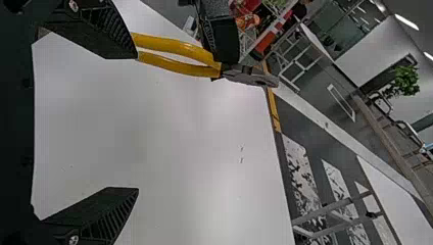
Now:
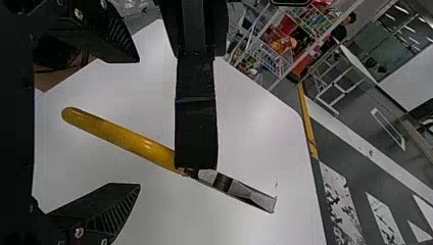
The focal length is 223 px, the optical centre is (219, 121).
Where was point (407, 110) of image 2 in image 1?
[358, 86]
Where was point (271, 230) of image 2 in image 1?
[237, 187]
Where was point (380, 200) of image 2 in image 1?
[333, 165]
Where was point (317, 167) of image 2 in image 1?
[279, 140]
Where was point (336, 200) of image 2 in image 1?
[297, 168]
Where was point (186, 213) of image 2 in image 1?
[160, 175]
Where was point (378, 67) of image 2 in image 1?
[335, 46]
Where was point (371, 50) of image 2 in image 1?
[329, 29]
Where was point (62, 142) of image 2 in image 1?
hidden
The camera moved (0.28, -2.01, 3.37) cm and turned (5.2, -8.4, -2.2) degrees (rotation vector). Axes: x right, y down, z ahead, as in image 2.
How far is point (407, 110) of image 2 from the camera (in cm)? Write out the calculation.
Match in image 1: (358, 86)
Lens distortion: small
With the camera's turn undone = (358, 86) rotated by (-5.2, 8.4, 2.2) degrees = (408, 110)
Disparity in x = 408 − 407 = 1 px, too small to triangulate
Estimated depth ≈ 706.3 cm
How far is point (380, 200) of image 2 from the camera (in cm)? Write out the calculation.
Match in image 1: (333, 165)
Lens distortion: small
With the camera's turn undone = (333, 165) rotated by (-5.2, 8.4, 2.2) degrees = (379, 197)
Disparity in y = 197 − 200 = -3 px, too small to triangulate
Estimated depth ≈ 251.1 cm
